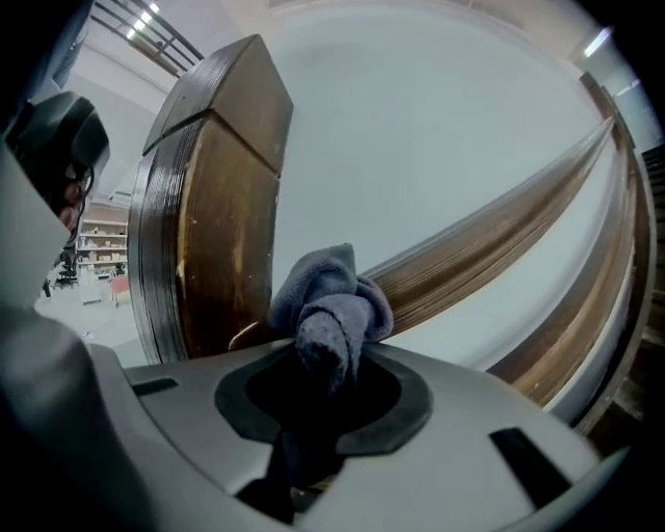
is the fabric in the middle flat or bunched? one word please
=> bunched
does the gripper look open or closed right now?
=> hard to tell from here
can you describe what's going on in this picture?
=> a fisheye wrist camera looks out over a pale gripper body, with a bunched-up bluish-grey cloth right in front of it. behind that are thick brown wooden beams or panels against a big pale surface. off to the left there's a bright room with shelves and a reddish chair in the background.
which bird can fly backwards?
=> the hummingbird
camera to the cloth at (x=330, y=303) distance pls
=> 8.3 cm
